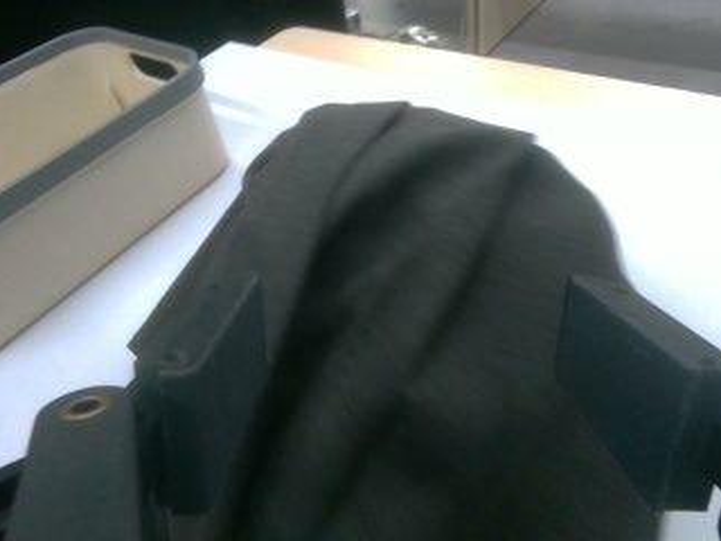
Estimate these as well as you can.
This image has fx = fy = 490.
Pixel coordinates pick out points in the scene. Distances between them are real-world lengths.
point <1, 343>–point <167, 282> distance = 4.4 in
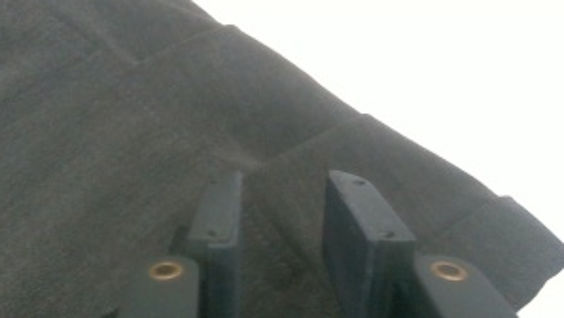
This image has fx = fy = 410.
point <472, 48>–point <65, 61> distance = 8.6 in
